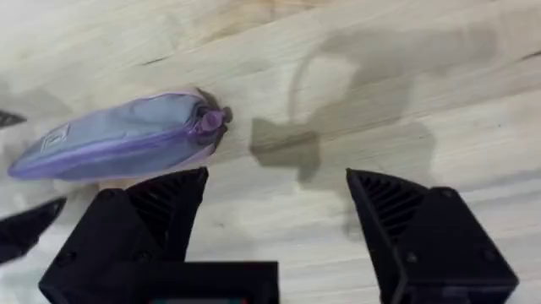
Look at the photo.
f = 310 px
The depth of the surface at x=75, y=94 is 39.0cm.
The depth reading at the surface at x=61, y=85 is 39.1cm.
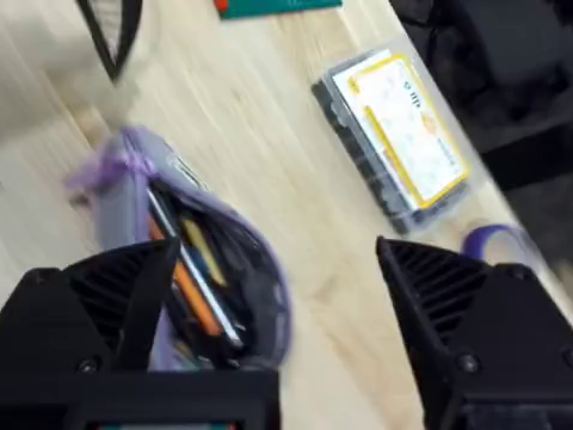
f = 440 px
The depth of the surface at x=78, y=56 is 36.9cm.
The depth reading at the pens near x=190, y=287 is 34.1cm.
